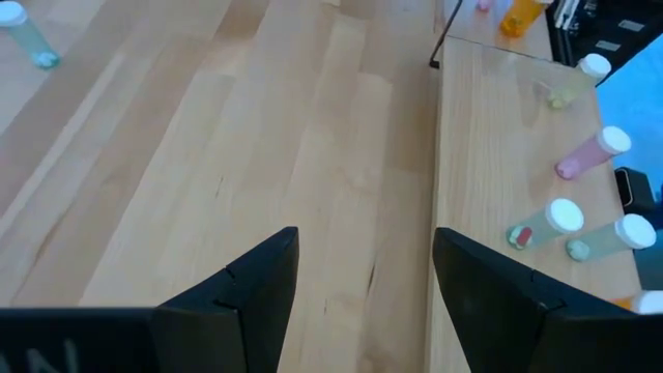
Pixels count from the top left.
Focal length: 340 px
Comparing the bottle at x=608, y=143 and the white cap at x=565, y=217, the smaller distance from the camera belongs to the white cap.
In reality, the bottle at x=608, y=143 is 2.4 cm wide.
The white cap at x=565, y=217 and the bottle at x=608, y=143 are 9.9 cm apart.
